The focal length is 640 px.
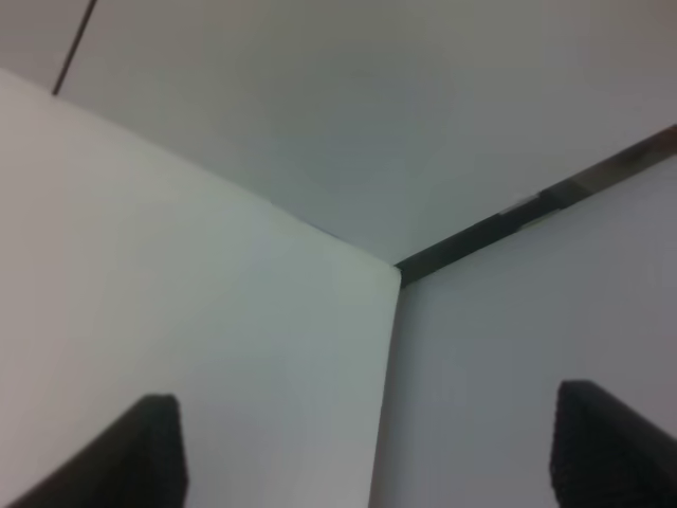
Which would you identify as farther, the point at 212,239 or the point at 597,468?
the point at 212,239

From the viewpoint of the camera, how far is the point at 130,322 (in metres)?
0.553

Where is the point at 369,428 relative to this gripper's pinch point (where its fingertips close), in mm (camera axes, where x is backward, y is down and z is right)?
(-517, 139, 29)

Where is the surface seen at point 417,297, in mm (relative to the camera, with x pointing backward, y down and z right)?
(-836, 52, 107)

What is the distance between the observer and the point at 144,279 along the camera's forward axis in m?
0.576

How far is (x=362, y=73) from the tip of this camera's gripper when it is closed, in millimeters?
425

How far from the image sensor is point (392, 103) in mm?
531

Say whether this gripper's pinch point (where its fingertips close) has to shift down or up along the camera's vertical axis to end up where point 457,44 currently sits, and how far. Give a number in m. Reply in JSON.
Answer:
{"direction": "up", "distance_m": 0.186}

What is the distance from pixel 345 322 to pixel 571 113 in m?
0.301

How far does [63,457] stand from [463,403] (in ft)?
1.236

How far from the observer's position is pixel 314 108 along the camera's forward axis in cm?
55.0

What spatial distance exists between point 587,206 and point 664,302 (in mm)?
164

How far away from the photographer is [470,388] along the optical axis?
0.658 metres

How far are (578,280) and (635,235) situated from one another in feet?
0.215

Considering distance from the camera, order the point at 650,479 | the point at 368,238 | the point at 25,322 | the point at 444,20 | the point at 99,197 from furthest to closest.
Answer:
the point at 368,238
the point at 99,197
the point at 25,322
the point at 444,20
the point at 650,479

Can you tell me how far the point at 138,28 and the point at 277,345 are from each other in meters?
0.306

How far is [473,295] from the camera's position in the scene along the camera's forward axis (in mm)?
738

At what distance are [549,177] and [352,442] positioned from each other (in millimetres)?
314

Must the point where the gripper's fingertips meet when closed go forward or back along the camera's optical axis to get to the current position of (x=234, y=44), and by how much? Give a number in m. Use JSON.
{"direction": "forward", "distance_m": 0.379}

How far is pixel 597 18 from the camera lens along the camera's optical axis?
1.412 feet

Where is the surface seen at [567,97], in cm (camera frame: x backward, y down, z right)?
(-50.2, -12.5, 18.1)

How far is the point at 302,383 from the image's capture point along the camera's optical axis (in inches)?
24.28

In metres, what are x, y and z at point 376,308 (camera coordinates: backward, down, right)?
(-0.707, 0.056, 0.044)

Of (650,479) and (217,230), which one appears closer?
(650,479)

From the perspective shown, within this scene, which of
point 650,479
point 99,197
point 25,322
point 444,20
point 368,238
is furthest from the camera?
point 368,238

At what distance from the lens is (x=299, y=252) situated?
681 millimetres

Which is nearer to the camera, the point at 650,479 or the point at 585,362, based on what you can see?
the point at 650,479
